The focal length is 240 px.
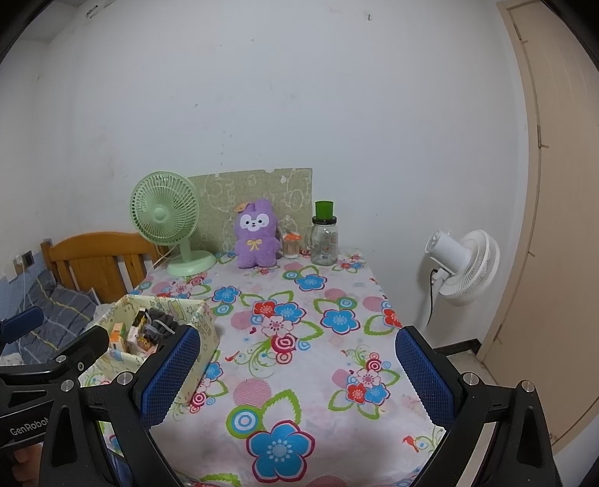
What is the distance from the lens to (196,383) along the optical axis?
294mm

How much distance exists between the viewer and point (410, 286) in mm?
915

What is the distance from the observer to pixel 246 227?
71.4cm

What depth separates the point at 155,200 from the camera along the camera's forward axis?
54.6 cm

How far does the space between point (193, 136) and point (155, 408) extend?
833mm

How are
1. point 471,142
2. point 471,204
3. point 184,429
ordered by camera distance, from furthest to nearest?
point 471,204, point 471,142, point 184,429

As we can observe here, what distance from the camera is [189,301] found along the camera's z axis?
14.52 inches

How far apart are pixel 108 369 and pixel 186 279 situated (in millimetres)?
406

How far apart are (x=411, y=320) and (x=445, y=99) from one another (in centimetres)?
96.7

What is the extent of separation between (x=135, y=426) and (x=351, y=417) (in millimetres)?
303

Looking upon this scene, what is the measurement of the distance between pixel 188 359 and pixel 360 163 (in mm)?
780

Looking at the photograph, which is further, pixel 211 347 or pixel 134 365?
pixel 211 347

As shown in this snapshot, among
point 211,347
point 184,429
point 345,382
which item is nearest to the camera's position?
point 184,429

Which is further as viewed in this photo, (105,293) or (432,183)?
(105,293)

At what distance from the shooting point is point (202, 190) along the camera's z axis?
0.767 m

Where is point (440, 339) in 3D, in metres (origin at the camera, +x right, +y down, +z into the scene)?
(0.770, 0.507, 1.046)

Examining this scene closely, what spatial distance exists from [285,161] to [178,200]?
0.362 metres

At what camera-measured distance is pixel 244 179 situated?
76.3 centimetres

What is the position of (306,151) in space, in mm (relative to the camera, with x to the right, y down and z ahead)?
(22, -303, 739)

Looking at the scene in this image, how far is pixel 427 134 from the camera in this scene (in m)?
0.713

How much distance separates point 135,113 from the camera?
0.639 metres

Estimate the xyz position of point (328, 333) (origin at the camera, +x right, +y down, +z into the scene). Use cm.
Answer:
(5.4, 17.0, 42.4)
